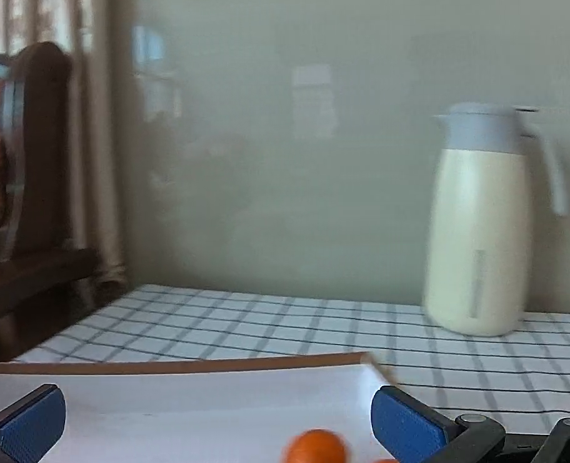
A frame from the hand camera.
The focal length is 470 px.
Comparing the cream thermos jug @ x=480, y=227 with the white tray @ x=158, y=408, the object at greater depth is the cream thermos jug.
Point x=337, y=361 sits 37 cm from the camera.
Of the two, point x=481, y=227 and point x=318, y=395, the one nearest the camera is point x=318, y=395.
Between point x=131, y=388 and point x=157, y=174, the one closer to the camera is point x=131, y=388.
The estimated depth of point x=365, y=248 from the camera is 68 cm.
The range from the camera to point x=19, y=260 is 57 cm.
